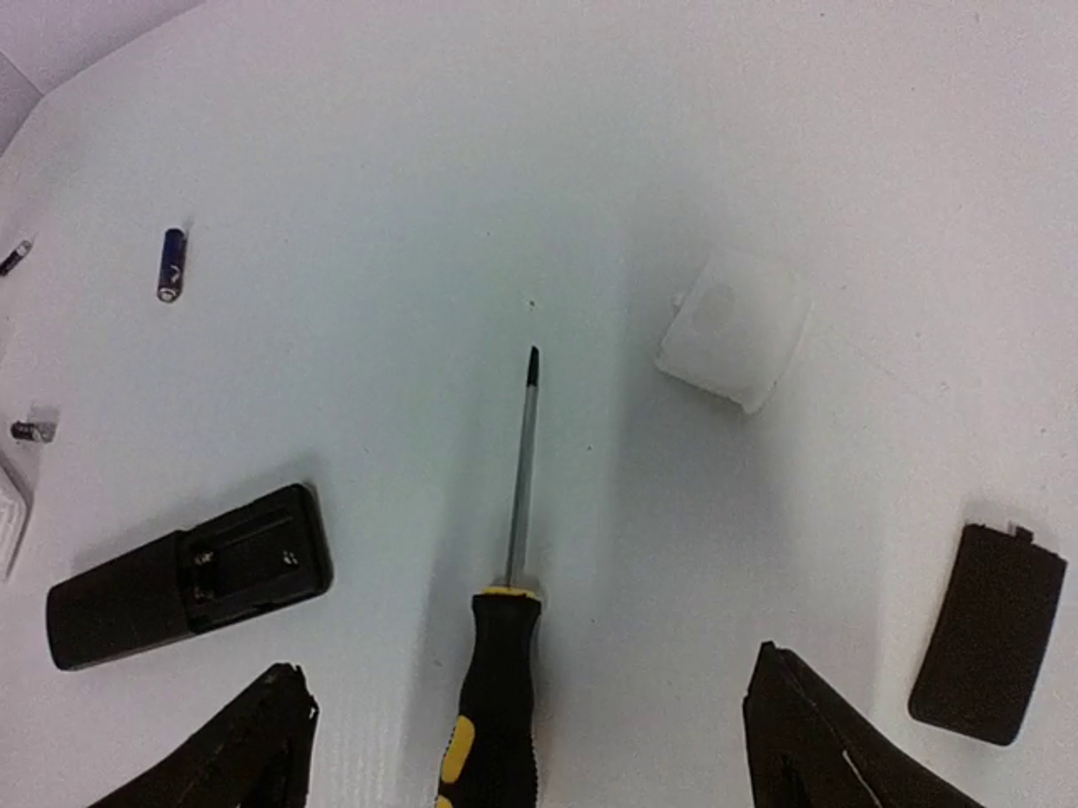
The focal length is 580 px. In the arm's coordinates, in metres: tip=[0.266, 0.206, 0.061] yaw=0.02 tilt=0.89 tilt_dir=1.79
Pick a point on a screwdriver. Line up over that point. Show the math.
Screwdriver: at (489, 765)
Where the gripper would land: (575, 678)
Offset right in the image ~ -0.018 m
Offset up in the image ~ -0.022 m
Image right, in the arm's axes = (cos(yaw), sin(yaw)) = (cos(0.02), sin(0.02)) = (1.000, 0.020)
Image up, in the arm's axes = (-sin(yaw), cos(yaw)) = (-0.020, 1.000)
Move = offset right * image right + offset up * image up = -0.018 * (1.000, 0.020) + (-0.022) * (-0.020, 1.000) = (-0.018, -0.022) m
Goal = tip + move = (0.266, 0.206) + (-0.018, -0.022) = (0.248, 0.184) m
Distance to move = sqrt((-0.018)**2 + (-0.022)**2) = 0.028 m
Lined up to begin with (within 0.02 m)? 0.028 >= 0.02, so no
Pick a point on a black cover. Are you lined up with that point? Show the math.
Black cover: at (989, 638)
Where the gripper would land: (575, 678)
Offset right in the image ~ 0.119 m
Offset up in the image ~ -0.004 m
Image right, in the arm's axes = (cos(yaw), sin(yaw)) = (cos(0.02), sin(0.02)) = (1.000, 0.020)
Image up, in the arm's axes = (-sin(yaw), cos(yaw)) = (-0.020, 1.000)
Move = offset right * image right + offset up * image up = 0.119 * (1.000, 0.020) + (-0.004) * (-0.020, 1.000) = (0.119, -0.002) m
Goal = tip + move = (0.266, 0.206) + (0.119, -0.002) = (0.385, 0.204) m
Distance to move = sqrt(0.119**2 + (-0.002)**2) = 0.119 m
Lined up (within 0.02 m)? 0.119 >= 0.02, so no
